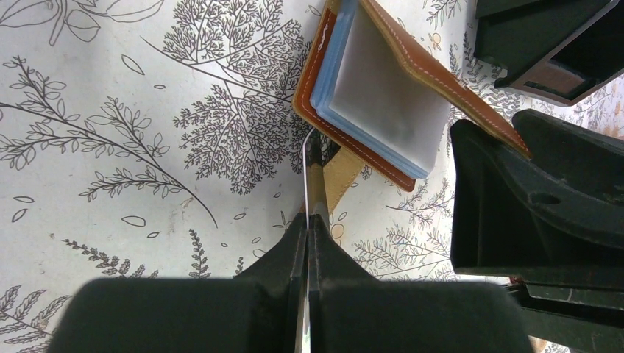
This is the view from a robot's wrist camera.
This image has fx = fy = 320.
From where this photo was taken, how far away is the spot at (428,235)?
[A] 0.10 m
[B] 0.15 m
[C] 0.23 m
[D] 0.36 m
[C]

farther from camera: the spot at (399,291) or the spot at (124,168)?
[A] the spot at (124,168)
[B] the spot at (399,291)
[A]

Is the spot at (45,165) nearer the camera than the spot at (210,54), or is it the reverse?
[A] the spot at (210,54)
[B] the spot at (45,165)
[B]

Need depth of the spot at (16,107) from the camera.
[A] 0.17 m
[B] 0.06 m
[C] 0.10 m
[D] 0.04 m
[C]

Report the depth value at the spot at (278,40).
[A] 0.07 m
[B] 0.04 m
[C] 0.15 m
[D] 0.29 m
[C]

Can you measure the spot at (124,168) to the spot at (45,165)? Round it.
0.02 m

